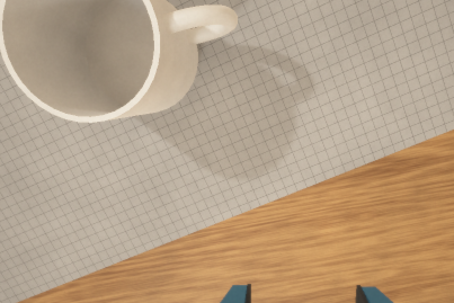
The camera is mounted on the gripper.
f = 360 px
Input: how far do my fingers have to go to hit the mug at pixel (x=101, y=44), each way
Reply in plain English.
Output: 13.0 cm left, 9.3 cm up and 18.3 cm forward from the fingertips.
Input: Wrist camera view: which way, up or down, to aim the gripper at point (x=149, y=23)? Reply in plain English.
Output: Shift up.
Input: How big is the sideways gap from the hand to point (x=149, y=23), and which way? Reply in plain English.
Output: I'd say 9.5 cm left.
Input: Forward distance along the approach axis, fingertips to point (x=149, y=23)? Reply in plain English.
Output: Estimated 18.1 cm.
